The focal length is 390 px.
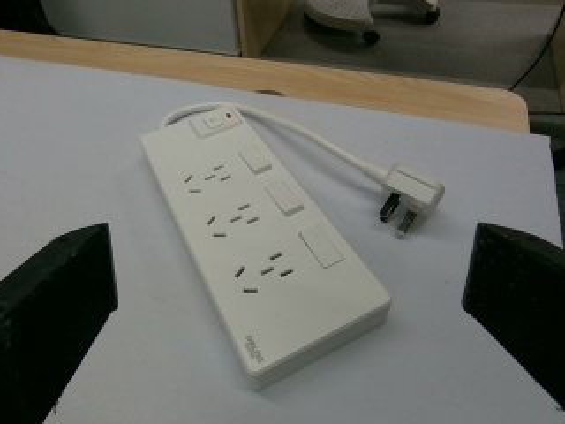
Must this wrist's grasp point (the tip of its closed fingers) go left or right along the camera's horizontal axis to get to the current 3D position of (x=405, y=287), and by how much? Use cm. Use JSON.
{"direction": "right", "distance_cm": 7.4}

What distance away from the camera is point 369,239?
0.263 m

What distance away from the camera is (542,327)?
0.077 metres

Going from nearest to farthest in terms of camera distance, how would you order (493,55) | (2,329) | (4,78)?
(2,329), (4,78), (493,55)

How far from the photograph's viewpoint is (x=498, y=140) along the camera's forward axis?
0.324 m

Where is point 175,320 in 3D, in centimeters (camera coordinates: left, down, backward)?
(6.5, 6.6, -22.7)

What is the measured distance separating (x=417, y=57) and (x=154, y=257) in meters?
1.635

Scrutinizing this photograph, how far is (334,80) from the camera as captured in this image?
43.1cm

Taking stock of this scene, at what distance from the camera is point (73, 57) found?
0.493 meters

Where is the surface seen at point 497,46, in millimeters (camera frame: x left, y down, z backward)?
(-877, -679, -1637)

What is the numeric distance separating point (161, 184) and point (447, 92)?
0.309m

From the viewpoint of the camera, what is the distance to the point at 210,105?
1.184ft

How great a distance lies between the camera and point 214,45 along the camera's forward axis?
5.056 feet

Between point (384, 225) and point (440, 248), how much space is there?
0.125 ft

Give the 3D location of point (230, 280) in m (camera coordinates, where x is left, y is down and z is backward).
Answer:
(0.030, 0.039, -0.217)

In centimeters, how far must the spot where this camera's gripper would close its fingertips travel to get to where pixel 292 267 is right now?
11.1

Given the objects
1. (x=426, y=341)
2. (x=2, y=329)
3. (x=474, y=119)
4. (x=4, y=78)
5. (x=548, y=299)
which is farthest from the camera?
(x=4, y=78)

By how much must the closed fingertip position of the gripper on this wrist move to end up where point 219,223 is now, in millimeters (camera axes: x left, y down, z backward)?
(41, 1, -131)

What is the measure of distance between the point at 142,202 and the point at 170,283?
80 millimetres

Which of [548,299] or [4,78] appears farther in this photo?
[4,78]

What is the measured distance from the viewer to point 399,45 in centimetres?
167.9

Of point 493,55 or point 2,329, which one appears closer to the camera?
point 2,329

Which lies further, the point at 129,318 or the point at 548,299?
the point at 129,318

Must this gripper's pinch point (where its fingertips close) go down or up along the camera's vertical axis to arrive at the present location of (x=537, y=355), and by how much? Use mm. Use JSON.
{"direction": "down", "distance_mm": 22}

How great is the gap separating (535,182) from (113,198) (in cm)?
31.7

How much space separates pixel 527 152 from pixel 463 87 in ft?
0.429

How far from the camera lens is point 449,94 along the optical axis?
407 mm
